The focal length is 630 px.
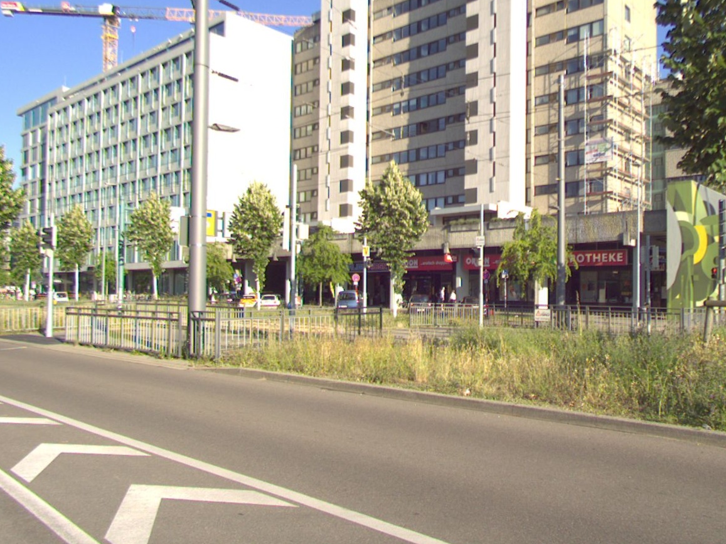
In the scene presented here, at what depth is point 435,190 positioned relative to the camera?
65.8 metres

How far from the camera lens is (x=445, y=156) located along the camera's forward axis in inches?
2549

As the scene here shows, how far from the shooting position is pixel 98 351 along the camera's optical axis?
606 inches

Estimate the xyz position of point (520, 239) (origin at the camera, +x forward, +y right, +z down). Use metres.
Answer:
(43.33, 11.21, -2.28)

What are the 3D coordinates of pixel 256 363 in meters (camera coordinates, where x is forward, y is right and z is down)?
(11.85, -1.92, 1.64)

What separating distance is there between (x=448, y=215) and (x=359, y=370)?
46.6 meters

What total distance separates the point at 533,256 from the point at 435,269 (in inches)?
583

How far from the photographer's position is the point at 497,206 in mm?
53270

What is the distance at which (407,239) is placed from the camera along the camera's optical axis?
27639 mm

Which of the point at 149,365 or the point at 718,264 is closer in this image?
the point at 149,365

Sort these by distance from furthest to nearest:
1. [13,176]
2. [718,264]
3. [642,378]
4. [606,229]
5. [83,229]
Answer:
1. [83,229]
2. [606,229]
3. [718,264]
4. [13,176]
5. [642,378]

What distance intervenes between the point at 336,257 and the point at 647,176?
30.8 metres

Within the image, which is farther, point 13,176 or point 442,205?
point 442,205

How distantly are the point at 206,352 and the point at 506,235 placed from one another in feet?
112

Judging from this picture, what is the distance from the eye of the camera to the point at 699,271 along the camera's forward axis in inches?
1369

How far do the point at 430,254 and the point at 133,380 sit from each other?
48.1 metres

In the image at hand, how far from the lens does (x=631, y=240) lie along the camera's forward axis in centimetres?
3740

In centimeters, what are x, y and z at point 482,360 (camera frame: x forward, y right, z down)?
(973, 189, 135)

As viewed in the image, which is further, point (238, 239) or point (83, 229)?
point (83, 229)

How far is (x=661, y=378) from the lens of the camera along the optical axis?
7051mm

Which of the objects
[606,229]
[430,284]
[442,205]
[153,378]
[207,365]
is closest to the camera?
[153,378]

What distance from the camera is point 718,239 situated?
34.1 meters

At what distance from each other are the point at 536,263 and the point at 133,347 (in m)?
25.1
